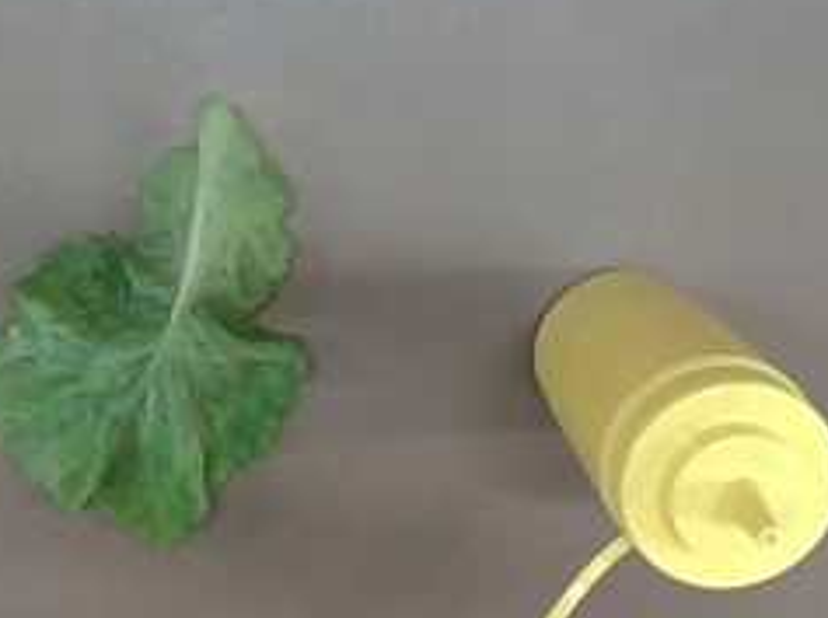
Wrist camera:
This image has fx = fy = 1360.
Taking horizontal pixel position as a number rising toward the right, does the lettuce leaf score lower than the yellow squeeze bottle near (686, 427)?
yes
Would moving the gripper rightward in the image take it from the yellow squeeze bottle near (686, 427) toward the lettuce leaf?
no
